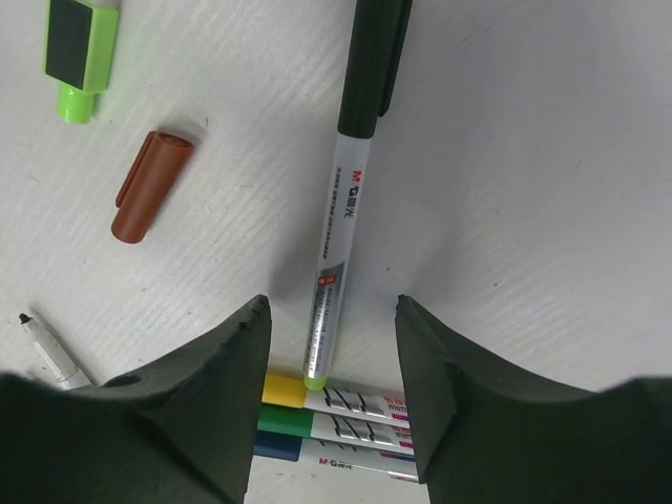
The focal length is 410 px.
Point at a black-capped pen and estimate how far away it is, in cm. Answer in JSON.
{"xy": [335, 252], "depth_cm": 13.4}
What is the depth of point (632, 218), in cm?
12.9
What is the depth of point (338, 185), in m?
0.12
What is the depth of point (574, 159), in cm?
12.3
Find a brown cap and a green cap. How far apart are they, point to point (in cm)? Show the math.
Brown cap: at (150, 183), depth ≈ 12.8 cm
Green cap: at (76, 53), depth ≈ 11.1 cm
Gap across the image ≈ 3.5 cm
Depth gap = 12.8 - 11.1 = 1.7 cm
Distance = sqrt(gap across the image^2 + depth gap^2) = sqrt(3.5^2 + 1.7^2) = 3.9 cm
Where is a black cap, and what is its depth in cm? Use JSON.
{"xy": [369, 62], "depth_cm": 10.8}
